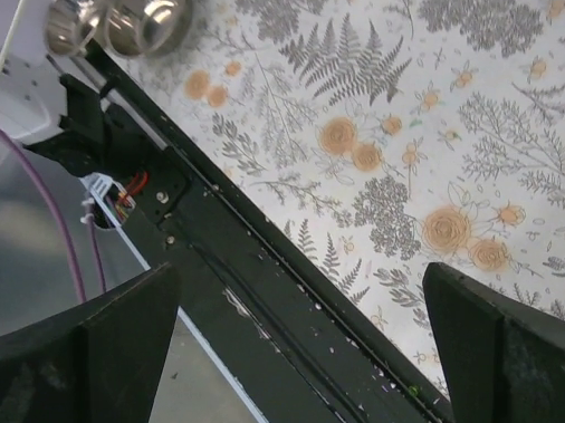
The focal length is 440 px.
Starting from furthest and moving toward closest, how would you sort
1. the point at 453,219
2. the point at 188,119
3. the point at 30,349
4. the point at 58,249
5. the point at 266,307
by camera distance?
1. the point at 58,249
2. the point at 188,119
3. the point at 266,307
4. the point at 453,219
5. the point at 30,349

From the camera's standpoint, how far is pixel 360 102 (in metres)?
0.448

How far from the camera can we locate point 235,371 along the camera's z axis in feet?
1.488

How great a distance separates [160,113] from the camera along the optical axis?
588 millimetres

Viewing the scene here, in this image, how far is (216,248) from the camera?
498mm

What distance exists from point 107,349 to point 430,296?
9.8 centimetres

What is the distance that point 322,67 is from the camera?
47.8 cm

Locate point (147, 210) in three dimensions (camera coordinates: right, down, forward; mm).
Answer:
(-167, -1, 552)

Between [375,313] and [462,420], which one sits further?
[375,313]

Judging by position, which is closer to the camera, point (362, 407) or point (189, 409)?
point (362, 407)

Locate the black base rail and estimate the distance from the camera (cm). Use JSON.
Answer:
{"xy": [278, 315], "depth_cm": 44.6}

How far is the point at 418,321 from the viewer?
14.97 inches

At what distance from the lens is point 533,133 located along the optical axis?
36.4 centimetres

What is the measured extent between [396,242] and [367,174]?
7.4 centimetres

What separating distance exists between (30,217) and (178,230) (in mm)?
295

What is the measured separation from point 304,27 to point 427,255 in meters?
0.293

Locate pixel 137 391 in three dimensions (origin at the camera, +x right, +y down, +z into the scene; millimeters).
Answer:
(-38, 47, 115)

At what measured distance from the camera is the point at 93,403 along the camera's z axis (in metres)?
0.091
